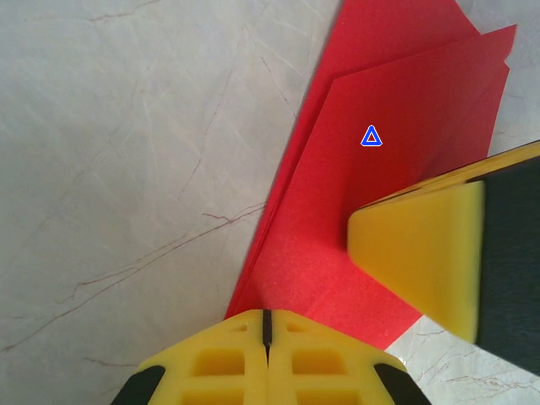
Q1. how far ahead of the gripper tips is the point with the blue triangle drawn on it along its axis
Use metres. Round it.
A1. about 0.04 meters

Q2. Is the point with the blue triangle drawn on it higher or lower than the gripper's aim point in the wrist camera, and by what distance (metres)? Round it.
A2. up 0.04 meters

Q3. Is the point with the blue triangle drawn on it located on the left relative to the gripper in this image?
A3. no

